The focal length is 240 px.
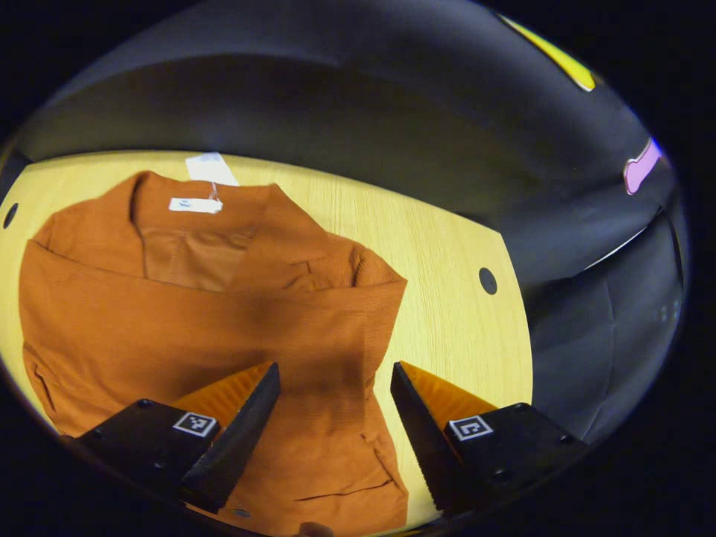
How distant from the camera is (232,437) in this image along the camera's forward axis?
0.190 ft

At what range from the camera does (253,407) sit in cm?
8.4

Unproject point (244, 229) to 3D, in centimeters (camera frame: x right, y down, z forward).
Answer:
(-12.0, -4.8, 23.0)

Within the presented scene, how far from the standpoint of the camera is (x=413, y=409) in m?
0.099

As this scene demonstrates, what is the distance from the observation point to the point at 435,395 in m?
0.099

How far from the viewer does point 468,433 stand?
0.219 ft

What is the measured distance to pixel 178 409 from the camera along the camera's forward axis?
5.9 cm

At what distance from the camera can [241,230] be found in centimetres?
22.8

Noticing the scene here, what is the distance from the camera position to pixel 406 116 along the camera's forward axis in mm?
188

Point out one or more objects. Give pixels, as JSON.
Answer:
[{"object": "sleeve", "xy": [218, 333]}, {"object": "wooden table", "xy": [450, 246]}, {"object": "rust-orange garment", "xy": [181, 328]}, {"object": "white paper tag", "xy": [211, 168]}, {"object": "tabletop", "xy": [487, 280]}]
